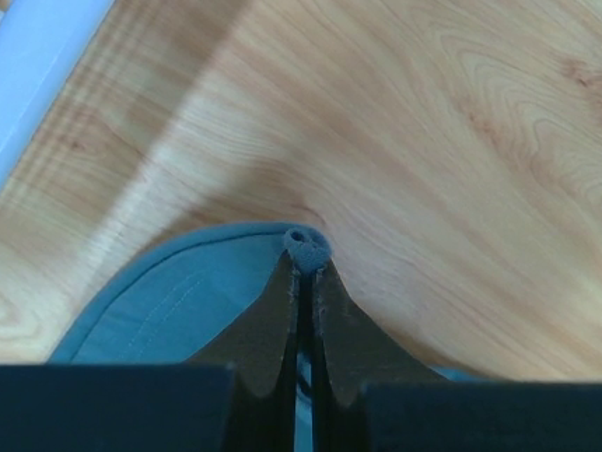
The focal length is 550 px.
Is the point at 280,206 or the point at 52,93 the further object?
the point at 280,206

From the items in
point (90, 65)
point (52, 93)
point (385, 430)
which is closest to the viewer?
point (385, 430)

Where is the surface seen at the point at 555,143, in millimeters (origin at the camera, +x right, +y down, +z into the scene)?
(101, -33, 212)

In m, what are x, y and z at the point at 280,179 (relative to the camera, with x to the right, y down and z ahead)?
(-0.008, -0.018, 0.208)

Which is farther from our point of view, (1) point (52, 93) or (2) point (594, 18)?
(2) point (594, 18)

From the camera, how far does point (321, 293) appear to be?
115mm

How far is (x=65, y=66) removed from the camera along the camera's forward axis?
0.308 feet

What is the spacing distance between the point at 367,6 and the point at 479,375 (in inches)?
7.24

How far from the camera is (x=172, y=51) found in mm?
193

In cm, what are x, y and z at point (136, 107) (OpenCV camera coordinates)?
(-6.0, -4.3, 19.7)

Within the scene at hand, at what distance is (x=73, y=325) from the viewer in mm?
214

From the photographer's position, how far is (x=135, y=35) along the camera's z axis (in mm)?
191

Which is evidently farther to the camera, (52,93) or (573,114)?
(573,114)

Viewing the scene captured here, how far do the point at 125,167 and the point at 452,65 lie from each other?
0.13m

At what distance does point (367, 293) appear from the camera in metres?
0.22

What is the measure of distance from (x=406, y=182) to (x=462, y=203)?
0.03 meters

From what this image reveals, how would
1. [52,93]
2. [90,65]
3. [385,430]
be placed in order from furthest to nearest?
[90,65], [52,93], [385,430]

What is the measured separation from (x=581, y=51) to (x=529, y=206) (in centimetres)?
6.3

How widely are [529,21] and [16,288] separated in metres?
0.22

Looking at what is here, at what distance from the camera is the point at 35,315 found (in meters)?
0.21

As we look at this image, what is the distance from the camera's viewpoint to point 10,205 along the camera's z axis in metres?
0.20

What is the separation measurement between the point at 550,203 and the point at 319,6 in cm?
12.1

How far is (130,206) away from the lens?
0.21m
